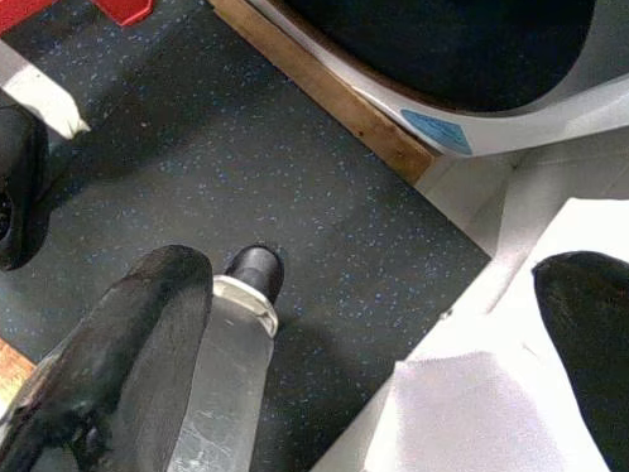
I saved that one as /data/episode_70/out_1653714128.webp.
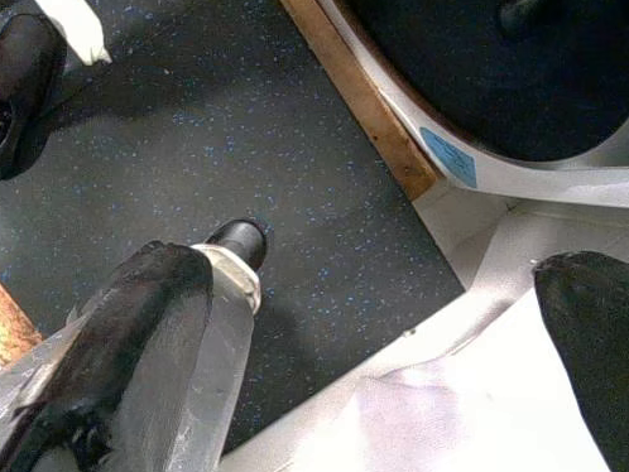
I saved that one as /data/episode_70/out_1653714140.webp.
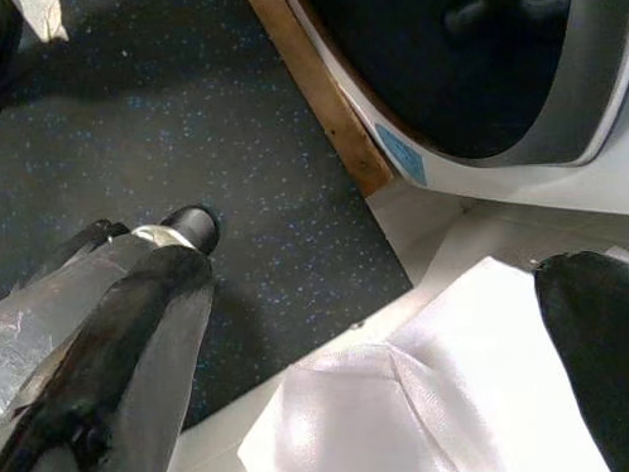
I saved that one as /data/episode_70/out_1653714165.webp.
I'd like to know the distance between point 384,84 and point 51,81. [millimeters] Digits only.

388

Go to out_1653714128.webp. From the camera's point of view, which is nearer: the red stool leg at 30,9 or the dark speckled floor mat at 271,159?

red stool leg

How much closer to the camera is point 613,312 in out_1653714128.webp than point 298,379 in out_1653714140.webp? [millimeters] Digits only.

596

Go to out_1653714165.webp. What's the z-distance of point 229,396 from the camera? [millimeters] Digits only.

686

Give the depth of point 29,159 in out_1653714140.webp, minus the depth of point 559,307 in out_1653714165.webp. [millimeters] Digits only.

509

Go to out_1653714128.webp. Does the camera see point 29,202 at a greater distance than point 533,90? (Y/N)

Y

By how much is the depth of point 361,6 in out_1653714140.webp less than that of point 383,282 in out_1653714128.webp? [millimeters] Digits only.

95

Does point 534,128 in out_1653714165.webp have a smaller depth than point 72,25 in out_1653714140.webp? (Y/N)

Y

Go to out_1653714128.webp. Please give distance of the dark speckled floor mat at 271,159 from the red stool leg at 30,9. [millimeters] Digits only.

296

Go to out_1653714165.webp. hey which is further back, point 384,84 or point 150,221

point 150,221

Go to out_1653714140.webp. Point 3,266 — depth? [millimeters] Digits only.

620

